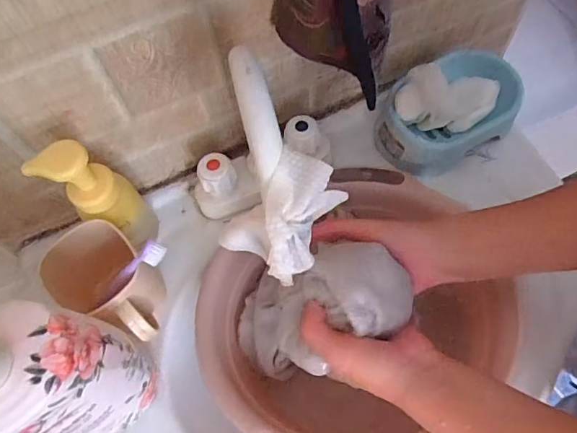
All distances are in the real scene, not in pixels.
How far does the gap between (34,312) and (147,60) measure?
229 mm

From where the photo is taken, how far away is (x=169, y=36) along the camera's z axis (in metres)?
0.40

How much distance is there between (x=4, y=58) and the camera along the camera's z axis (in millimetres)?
358

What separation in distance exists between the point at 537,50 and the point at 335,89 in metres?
1.38

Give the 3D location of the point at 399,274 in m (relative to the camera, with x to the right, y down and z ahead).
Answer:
(0.089, 0.047, 0.382)

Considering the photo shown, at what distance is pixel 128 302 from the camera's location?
42.7 centimetres

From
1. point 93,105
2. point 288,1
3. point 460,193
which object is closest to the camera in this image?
point 288,1

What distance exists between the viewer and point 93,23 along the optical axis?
1.190 feet

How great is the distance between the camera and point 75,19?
35.5cm

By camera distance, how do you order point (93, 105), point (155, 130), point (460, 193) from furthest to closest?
point (460, 193) > point (155, 130) > point (93, 105)

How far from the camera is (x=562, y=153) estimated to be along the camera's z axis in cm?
139.5

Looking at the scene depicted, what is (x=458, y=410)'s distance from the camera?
33.1cm

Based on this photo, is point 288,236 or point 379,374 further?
point 379,374

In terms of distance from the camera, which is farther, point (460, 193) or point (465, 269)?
point (460, 193)

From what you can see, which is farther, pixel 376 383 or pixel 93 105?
pixel 93 105

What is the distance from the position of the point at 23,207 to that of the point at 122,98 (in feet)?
0.58

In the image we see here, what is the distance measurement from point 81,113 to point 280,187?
24.4 centimetres

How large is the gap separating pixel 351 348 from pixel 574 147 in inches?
52.05

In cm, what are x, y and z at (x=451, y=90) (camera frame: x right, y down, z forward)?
(18.5, -14.3, 53.9)

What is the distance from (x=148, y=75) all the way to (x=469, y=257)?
1.063 ft

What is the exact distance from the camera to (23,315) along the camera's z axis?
30.9 cm

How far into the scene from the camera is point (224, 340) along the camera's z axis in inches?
19.54

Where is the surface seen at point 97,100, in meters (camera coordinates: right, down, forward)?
(-0.172, -0.105, 0.429)
